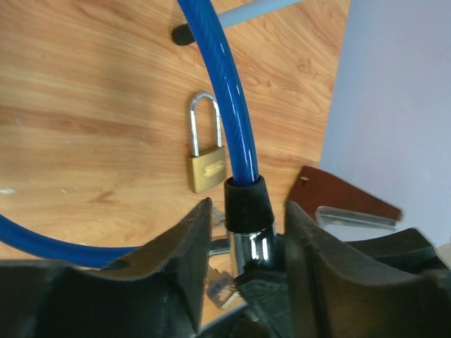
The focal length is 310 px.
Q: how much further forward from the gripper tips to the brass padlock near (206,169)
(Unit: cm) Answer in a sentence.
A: Along the gripper's pointing direction, the brass padlock near (206,169) lies ahead of the fingertips by 15.0 cm.
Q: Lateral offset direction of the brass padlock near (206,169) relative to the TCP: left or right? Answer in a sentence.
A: The lateral correction needed for the brass padlock near (206,169) is to the left.
